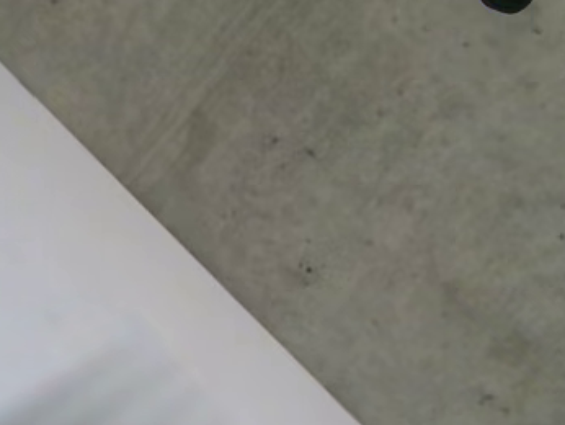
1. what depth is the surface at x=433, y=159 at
617 millimetres
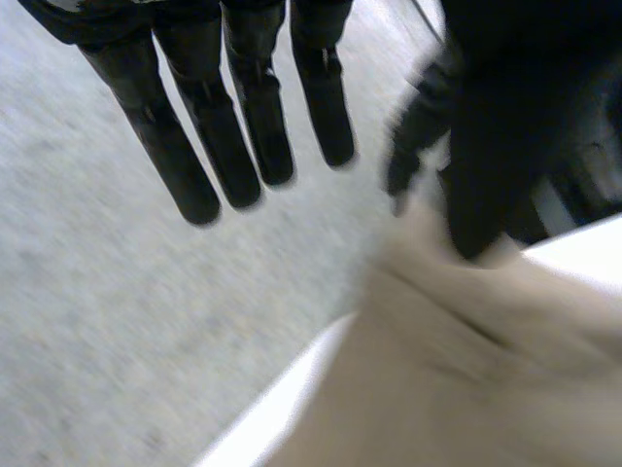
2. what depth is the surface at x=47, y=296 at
547 millimetres
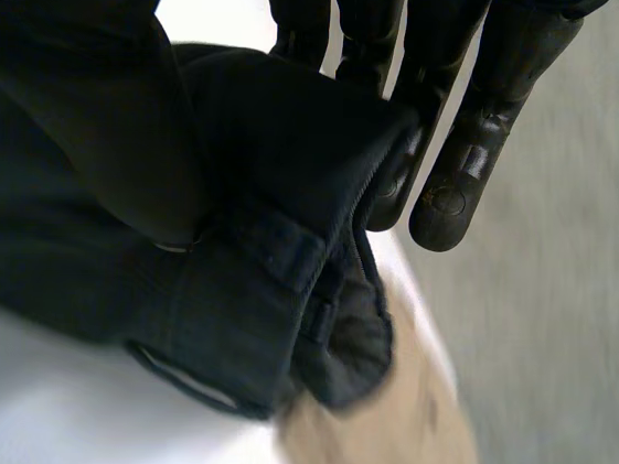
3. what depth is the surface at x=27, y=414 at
173 millimetres
